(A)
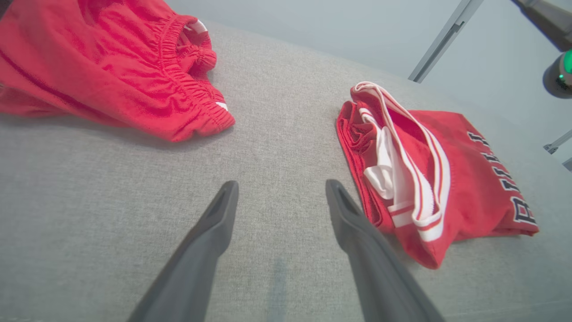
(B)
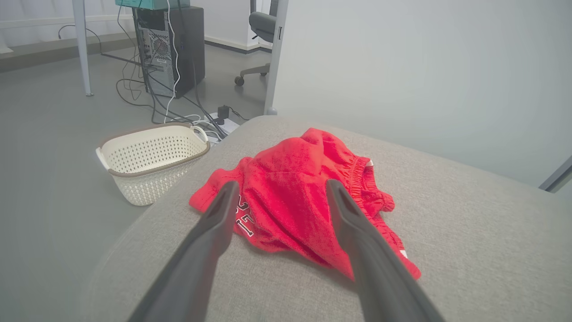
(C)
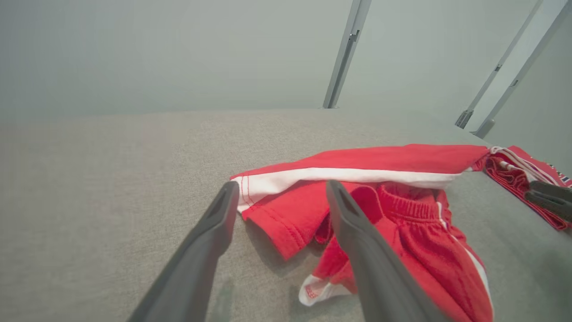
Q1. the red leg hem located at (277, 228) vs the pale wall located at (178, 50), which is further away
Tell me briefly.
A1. The pale wall is the more distant one.

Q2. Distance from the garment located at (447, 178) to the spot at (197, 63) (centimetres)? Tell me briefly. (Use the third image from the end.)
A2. About 25.4 cm apart.

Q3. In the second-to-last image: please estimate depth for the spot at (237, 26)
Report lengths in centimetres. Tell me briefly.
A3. Maybe 226.7 cm.

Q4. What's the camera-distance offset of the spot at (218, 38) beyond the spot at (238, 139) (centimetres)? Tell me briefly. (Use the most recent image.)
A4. The gap is 23.9 cm.

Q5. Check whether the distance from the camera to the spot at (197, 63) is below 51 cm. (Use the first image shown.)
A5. Yes.

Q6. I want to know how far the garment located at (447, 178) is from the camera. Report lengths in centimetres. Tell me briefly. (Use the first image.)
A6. About 19.3 cm.

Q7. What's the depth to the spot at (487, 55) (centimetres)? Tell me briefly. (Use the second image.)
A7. Around 54.6 cm.

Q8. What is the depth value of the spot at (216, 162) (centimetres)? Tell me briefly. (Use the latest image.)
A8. I'd say 25.5 cm.

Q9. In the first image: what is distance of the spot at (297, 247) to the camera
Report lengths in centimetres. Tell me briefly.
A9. The depth is 16.1 cm.

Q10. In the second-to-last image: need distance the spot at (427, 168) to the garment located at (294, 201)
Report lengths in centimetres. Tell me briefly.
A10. roughly 30.4 cm

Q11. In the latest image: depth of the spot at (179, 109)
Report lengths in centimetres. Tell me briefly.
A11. About 61.2 cm.

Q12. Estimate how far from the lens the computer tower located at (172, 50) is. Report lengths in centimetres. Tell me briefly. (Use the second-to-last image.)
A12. 113.8 cm, roughly.

